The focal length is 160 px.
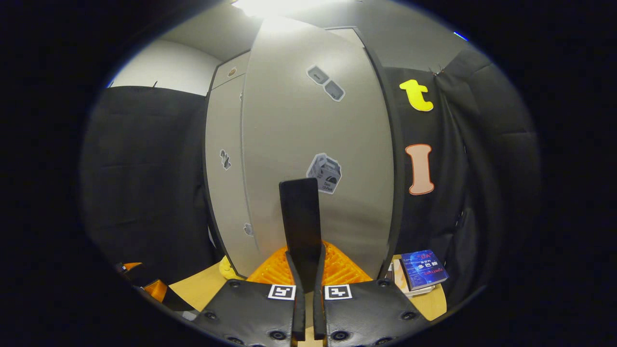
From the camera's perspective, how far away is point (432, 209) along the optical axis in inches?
7.71

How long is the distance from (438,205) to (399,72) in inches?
10.33

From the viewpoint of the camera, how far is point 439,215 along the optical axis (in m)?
0.190

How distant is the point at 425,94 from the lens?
161 millimetres

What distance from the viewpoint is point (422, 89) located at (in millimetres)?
160

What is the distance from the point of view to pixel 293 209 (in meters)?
0.108

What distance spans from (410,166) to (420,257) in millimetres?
150

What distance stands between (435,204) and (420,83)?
23.0cm

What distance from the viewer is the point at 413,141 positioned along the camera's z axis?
7.52 inches

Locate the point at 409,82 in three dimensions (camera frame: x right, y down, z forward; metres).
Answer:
(0.164, -0.177, 0.167)

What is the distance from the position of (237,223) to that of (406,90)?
312mm

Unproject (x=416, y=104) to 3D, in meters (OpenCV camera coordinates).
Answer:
(0.166, -0.128, 0.174)

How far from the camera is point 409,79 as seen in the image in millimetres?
166

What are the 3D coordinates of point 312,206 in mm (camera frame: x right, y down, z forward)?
(2, 24, 112)

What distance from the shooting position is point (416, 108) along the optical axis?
17.5 centimetres

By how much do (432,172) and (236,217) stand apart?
0.272 m

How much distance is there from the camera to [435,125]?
16.8 cm

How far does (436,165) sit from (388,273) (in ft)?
0.628
